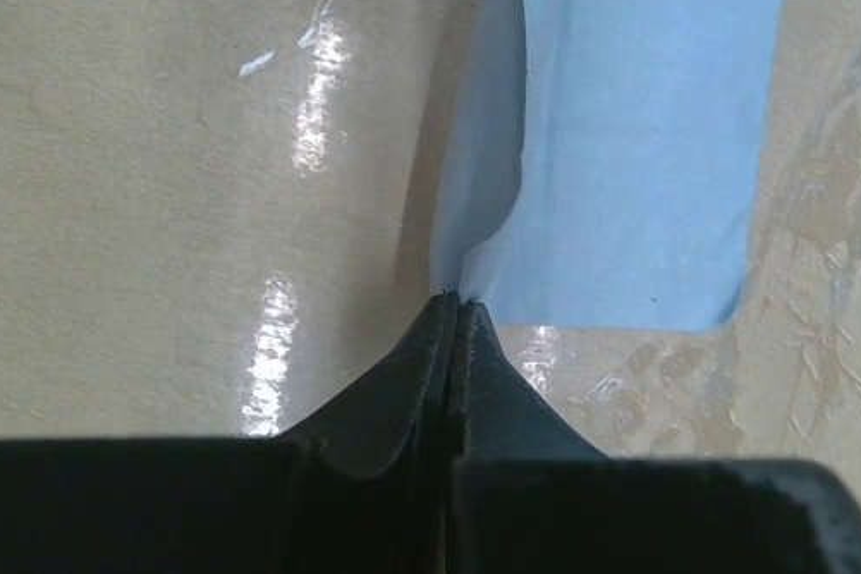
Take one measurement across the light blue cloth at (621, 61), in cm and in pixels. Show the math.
Actual size ≈ 8.3 cm
Opposite edges: (474, 40), (766, 83)
Size in the image = √((766 − 474)² + (83 − 40)²) = 295 px
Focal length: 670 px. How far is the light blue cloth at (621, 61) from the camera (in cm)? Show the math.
Depth = focal length × actual size / size in the image = 670 × 8.3 / 295 = 18.9 cm
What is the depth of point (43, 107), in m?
0.160
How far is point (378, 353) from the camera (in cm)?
18.1
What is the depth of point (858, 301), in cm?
20.1
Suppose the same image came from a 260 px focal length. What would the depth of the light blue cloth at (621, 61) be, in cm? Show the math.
Depth = focal length × actual size / size in the image = 260 × 8.3 / 295 = 7.3 cm
